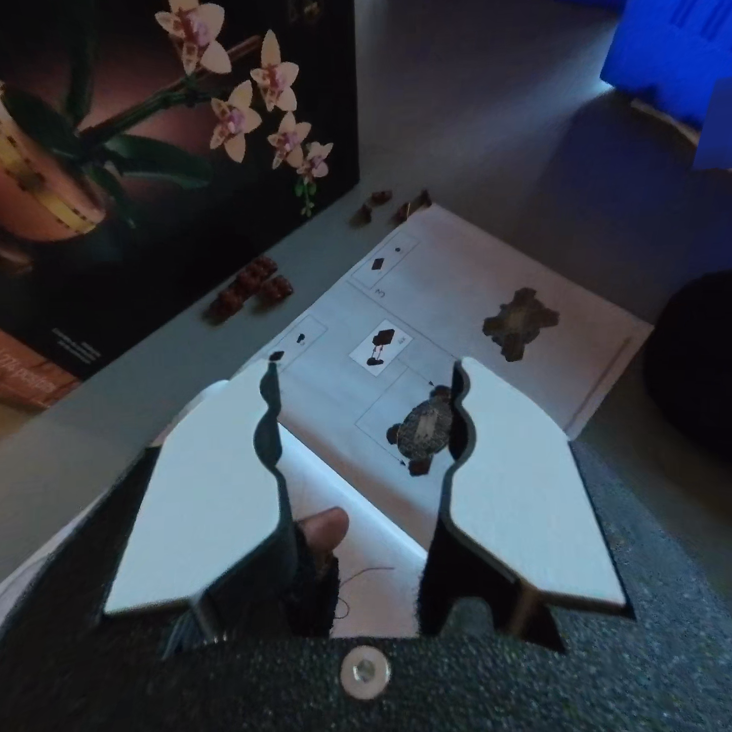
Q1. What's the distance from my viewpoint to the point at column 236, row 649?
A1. 5.0 cm.

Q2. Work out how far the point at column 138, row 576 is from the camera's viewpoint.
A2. 6.3 cm.

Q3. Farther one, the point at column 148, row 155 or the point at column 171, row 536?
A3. The point at column 148, row 155.

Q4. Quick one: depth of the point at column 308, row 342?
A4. 25.8 cm.

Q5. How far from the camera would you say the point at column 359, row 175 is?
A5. 32.8 cm.

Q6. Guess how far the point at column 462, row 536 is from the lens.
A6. 6.9 cm.

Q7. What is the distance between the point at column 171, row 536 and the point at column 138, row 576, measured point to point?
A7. 0.8 cm.

